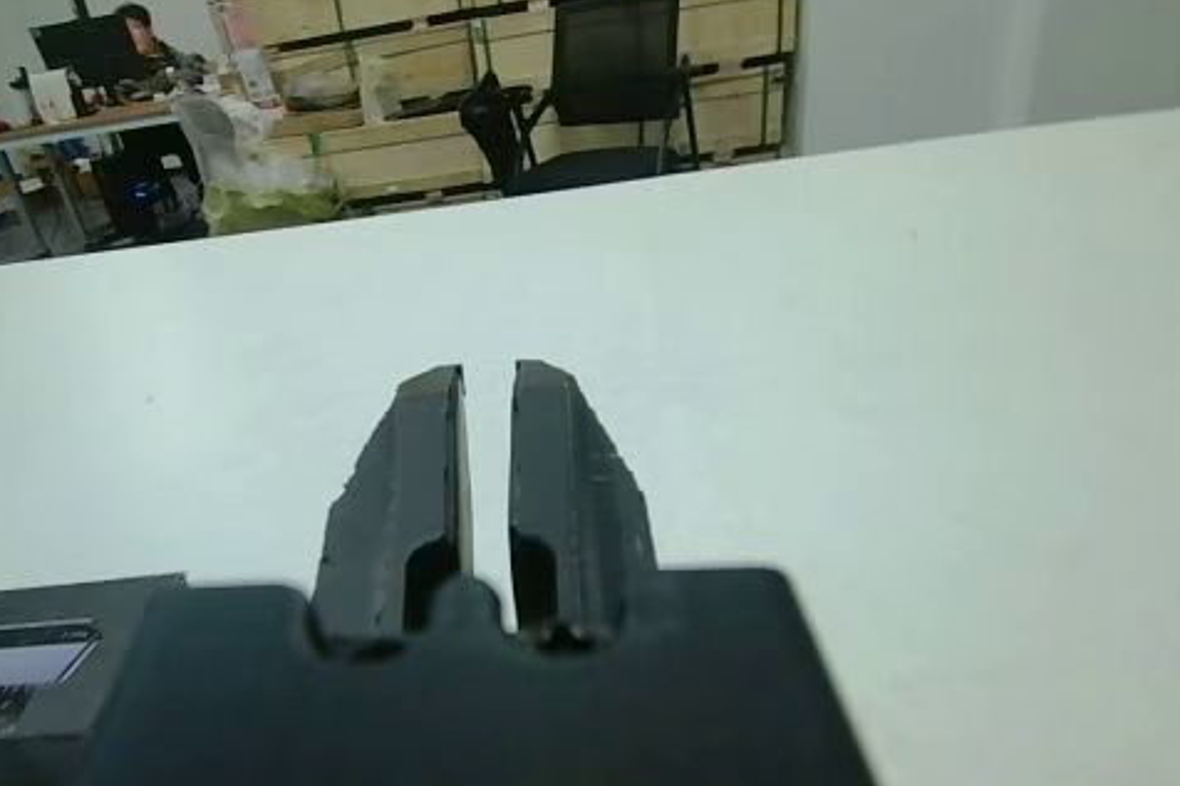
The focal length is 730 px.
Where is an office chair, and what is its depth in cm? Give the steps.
Location: (591, 85)
Endpoints: (461, 108), (687, 78)
Size in pixels = sqrt((687 - 461)^2 + (108 - 78)^2) = 228 px
Real size: about 67.4 cm
Depth = focal length * real size / size in pixels = 730 * 67.4 / 228 = 215.8 cm
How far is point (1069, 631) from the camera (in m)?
0.191
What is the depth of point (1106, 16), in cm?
180.0
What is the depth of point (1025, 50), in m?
1.943
